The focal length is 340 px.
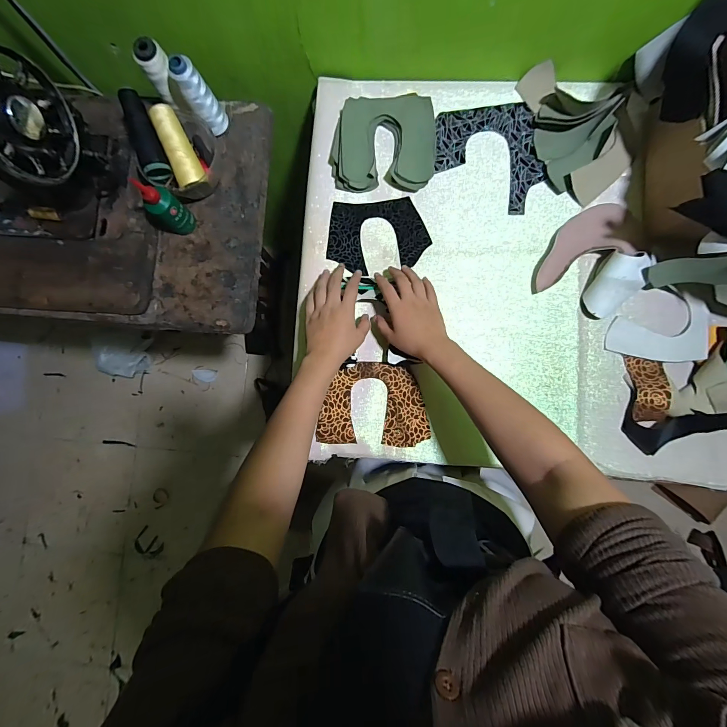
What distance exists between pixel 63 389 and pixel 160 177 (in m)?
1.182

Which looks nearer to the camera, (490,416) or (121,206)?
(490,416)

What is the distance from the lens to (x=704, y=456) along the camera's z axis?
1.620 feet

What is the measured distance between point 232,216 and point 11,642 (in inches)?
68.73

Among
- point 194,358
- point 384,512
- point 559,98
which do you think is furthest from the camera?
point 194,358

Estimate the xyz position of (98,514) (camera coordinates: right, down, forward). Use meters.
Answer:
(-0.975, 0.554, 1.263)

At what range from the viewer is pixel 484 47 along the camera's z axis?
1.630 feet

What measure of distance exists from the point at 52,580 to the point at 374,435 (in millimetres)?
1513

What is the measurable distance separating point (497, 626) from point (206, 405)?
1264mm

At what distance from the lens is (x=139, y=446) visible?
1272 millimetres

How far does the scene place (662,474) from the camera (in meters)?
0.487

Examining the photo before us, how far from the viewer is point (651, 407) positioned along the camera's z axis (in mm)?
487

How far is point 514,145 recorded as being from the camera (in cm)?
53.5

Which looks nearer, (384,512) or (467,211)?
(384,512)

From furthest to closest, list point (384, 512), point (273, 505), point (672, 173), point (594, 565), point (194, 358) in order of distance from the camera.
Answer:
point (194, 358) > point (672, 173) > point (384, 512) > point (273, 505) > point (594, 565)

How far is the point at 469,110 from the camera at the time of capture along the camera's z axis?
1.766 ft

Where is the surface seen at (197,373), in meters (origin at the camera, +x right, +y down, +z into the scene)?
(-0.610, 0.036, 1.264)

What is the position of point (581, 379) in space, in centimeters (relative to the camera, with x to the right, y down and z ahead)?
(32.6, 2.3, 51.3)

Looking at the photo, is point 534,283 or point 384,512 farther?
point 534,283

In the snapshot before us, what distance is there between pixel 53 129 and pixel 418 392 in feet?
1.978

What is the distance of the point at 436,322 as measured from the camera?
0.468m

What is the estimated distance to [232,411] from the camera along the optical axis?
4.214 feet

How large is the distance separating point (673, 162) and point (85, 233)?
2.800 ft
